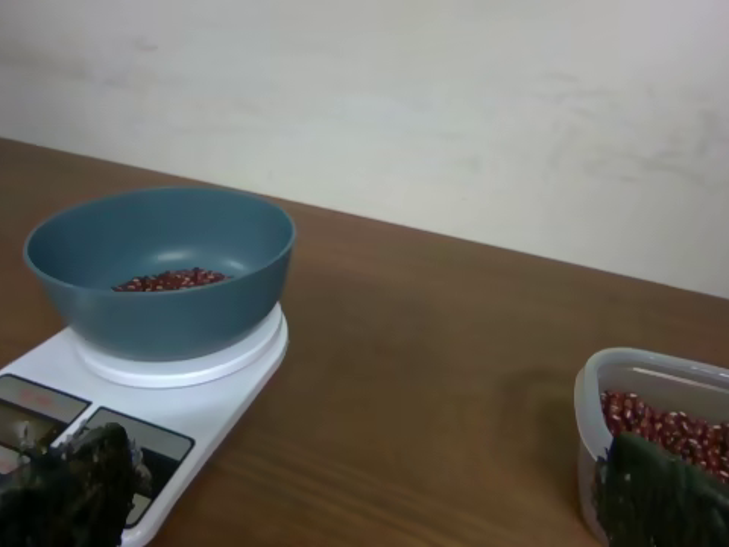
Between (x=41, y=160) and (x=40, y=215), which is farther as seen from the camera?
(x=41, y=160)

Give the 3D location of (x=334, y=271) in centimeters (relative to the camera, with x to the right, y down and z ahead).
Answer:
(-3.1, -0.2, 52.3)

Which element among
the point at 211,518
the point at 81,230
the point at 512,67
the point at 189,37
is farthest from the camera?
the point at 189,37

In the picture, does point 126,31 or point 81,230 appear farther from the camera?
point 126,31

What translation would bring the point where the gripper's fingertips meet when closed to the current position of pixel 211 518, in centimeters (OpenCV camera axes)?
(-8.4, 9.8, 17.2)

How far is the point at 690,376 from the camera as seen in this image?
302 millimetres

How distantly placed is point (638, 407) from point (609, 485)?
0.248 meters

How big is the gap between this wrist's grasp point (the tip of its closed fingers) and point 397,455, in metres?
0.237

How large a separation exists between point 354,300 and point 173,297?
0.228 metres

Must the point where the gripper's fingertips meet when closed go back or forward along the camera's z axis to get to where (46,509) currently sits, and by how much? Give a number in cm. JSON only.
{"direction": "back", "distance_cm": 2.3}

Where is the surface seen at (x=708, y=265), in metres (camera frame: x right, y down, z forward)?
(0.390, -0.009, 0.548)

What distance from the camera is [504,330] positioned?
457 mm

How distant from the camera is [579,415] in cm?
26.6

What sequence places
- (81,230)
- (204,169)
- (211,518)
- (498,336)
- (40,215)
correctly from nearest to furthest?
(211,518)
(81,230)
(498,336)
(40,215)
(204,169)

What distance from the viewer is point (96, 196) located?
637mm

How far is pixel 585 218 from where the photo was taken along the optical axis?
1.871 feet

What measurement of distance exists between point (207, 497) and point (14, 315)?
0.832 ft

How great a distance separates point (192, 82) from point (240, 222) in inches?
13.99

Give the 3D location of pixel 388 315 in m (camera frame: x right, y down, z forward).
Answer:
(0.022, 0.039, 0.458)

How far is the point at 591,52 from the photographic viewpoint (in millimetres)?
497

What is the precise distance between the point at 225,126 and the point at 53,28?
0.938 ft

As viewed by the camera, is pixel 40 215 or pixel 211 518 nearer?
pixel 211 518

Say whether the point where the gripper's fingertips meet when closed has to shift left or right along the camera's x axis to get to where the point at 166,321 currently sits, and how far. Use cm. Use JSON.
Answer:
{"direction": "left", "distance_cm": 11.3}

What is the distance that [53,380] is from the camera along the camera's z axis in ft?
1.036

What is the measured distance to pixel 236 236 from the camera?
1.338ft

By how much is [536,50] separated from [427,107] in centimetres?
13.0

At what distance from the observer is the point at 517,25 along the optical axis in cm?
50.8
